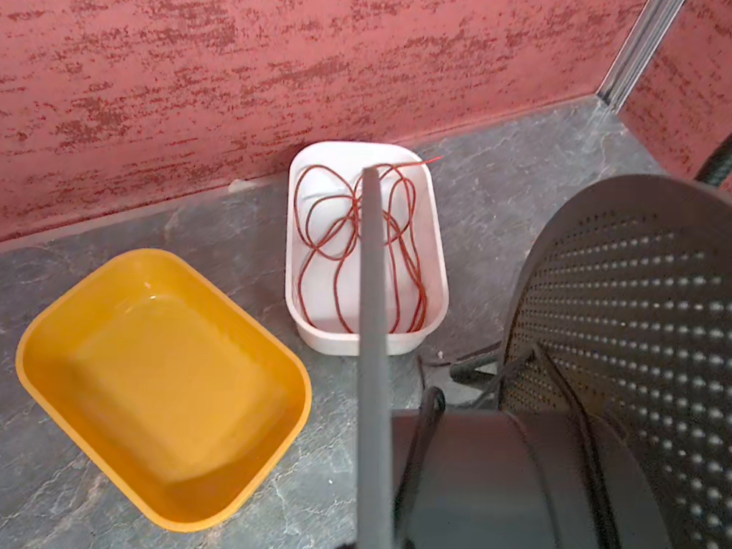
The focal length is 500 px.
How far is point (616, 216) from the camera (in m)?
0.12
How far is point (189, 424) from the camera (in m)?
0.47
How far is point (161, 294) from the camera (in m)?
0.53
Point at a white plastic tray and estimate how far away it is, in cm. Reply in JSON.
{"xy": [344, 157], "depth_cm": 60.0}
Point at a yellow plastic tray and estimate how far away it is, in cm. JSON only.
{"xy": [148, 366], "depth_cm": 49.6}
